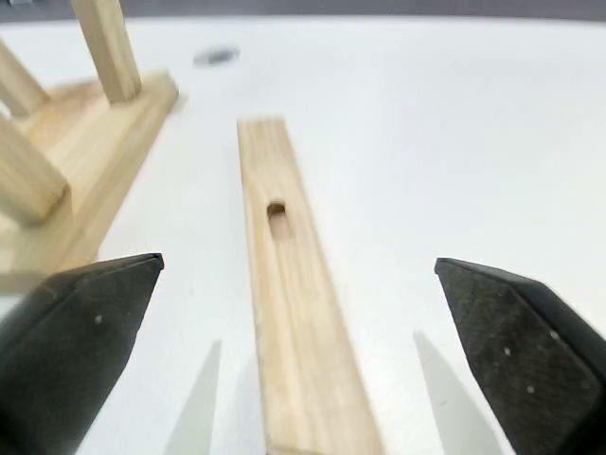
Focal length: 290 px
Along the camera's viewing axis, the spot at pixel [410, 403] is 111 mm out.
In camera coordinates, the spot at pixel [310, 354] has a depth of 104 mm.
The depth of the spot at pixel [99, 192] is 181 mm.
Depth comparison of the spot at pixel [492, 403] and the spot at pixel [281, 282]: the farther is the spot at pixel [281, 282].
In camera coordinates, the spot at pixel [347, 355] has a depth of 103 mm.
